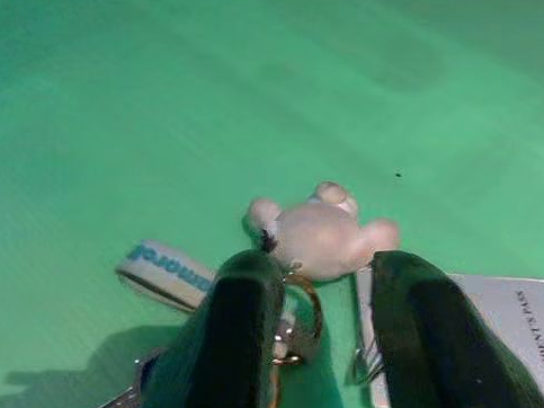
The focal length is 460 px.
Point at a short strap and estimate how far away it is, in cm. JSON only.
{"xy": [163, 271], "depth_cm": 15.0}
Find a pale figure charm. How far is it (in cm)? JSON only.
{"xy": [320, 232], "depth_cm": 14.5}
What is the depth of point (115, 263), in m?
0.158
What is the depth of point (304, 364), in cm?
13.8
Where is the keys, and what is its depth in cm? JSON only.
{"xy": [128, 407], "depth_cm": 12.7}
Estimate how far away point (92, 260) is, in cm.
15.8
